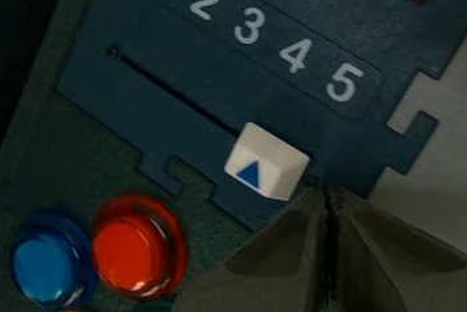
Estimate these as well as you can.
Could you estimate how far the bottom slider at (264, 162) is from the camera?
13.9 cm
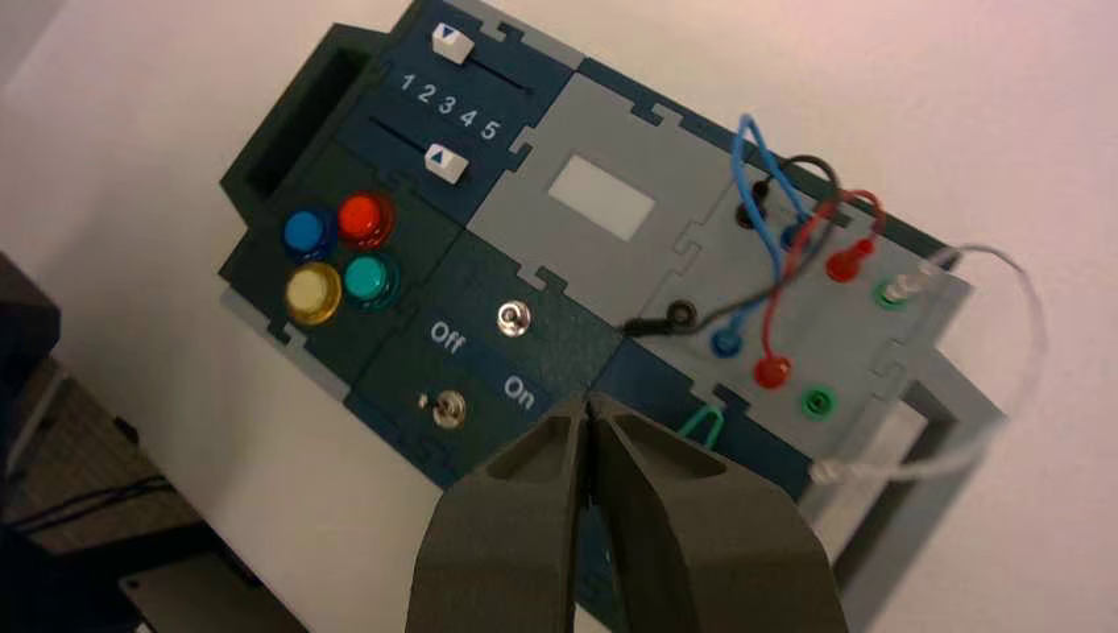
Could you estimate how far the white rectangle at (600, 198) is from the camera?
27.3 cm
